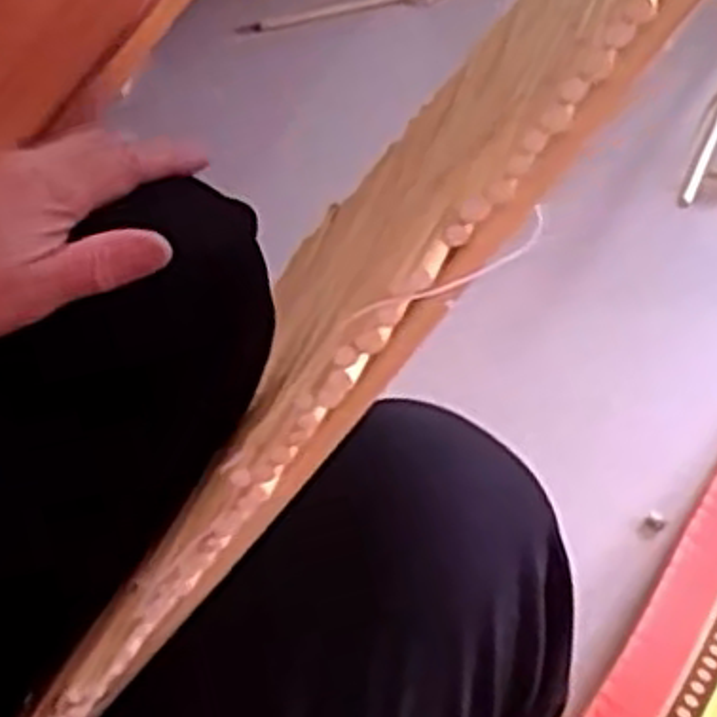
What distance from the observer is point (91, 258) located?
42.7 centimetres

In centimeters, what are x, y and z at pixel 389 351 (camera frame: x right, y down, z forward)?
(0.8, -0.2, 31.3)

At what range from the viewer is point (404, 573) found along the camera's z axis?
1.267 ft

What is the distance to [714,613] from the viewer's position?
0.835 meters

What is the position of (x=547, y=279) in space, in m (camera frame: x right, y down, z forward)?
(0.159, -0.067, 1.005)

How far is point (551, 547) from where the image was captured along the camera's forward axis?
1.343ft

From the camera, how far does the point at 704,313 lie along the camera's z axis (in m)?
0.989

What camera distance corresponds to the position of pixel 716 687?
812mm

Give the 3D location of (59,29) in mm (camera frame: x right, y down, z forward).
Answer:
(-198, -217, 747)

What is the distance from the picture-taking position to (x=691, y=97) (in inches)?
41.85

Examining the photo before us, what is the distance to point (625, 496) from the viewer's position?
896 mm

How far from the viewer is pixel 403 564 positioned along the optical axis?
38.7 centimetres

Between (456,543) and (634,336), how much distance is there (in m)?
0.626
